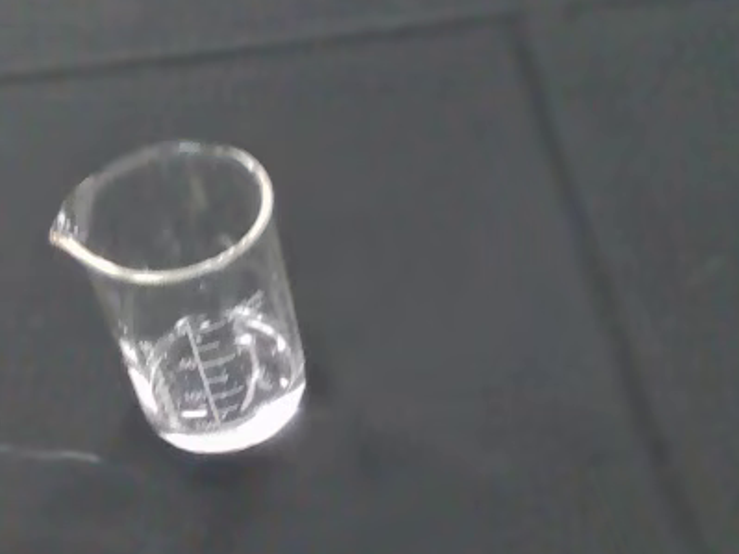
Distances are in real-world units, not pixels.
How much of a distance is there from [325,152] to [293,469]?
18.3 cm

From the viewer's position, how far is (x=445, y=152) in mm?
531

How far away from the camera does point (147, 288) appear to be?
0.364 m

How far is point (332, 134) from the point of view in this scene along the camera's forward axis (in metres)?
0.550

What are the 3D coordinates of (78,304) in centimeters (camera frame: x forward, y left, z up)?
(48.3, 12.4, -1.2)

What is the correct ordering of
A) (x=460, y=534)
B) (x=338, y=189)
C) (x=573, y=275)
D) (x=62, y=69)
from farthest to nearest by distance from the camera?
(x=62, y=69)
(x=338, y=189)
(x=573, y=275)
(x=460, y=534)

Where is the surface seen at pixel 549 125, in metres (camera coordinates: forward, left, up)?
(0.538, -0.085, 0.072)

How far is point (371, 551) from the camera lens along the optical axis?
38.4 centimetres

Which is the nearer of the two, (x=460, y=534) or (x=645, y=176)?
(x=460, y=534)

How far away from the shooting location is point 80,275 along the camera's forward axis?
1.628 ft

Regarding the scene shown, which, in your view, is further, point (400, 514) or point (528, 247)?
point (528, 247)

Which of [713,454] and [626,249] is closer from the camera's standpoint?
[713,454]

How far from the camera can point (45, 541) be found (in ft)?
1.310

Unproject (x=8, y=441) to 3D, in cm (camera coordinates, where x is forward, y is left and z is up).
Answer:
(43.3, 13.9, -6.4)

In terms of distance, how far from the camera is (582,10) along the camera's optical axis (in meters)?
0.603

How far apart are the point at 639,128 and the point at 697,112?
2.9 centimetres

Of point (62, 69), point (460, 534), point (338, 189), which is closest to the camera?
point (460, 534)

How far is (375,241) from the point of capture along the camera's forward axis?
493 mm

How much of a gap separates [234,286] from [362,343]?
92 millimetres

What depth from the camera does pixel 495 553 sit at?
0.379 meters

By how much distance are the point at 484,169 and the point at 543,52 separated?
0.095 metres

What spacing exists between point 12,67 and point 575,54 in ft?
0.981

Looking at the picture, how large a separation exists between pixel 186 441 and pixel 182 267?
65mm
